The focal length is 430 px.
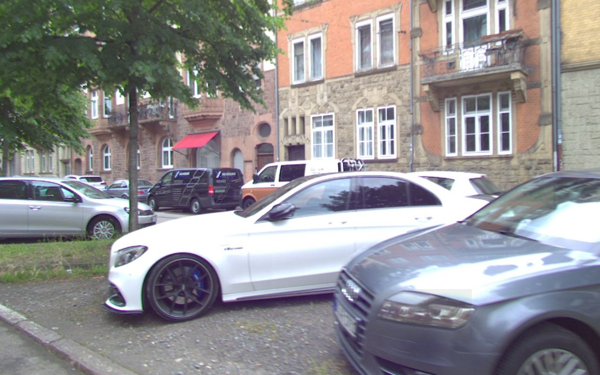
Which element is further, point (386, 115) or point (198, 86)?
point (386, 115)

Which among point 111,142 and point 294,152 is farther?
point 111,142

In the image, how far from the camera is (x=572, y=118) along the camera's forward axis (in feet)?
40.6

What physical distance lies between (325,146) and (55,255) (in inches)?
484

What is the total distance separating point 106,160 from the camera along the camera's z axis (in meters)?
33.4

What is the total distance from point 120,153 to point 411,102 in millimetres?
22483

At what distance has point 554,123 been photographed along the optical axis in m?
12.6

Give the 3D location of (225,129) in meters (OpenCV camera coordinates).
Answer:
(-3.96, -3.03, 23.08)

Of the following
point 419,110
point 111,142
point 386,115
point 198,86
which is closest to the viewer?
point 198,86

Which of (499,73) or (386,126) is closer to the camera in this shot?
(499,73)

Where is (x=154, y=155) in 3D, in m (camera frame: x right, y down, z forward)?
(-9.24, -2.03, 27.72)

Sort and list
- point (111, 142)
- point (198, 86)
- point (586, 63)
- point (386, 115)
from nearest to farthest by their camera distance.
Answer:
point (198, 86) < point (586, 63) < point (386, 115) < point (111, 142)

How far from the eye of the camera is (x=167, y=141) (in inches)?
1145

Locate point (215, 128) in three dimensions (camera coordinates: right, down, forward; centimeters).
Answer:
(-461, -316, 2358)

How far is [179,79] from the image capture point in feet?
19.9

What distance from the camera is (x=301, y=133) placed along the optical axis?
19.7 metres

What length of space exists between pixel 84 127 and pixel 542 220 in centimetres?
1267

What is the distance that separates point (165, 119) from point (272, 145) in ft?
27.8

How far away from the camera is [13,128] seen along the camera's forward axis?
493 inches

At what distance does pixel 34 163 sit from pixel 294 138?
108ft

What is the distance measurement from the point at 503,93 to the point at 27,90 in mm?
12874

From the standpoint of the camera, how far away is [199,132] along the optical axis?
24.6 m

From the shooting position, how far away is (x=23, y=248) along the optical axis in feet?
27.1
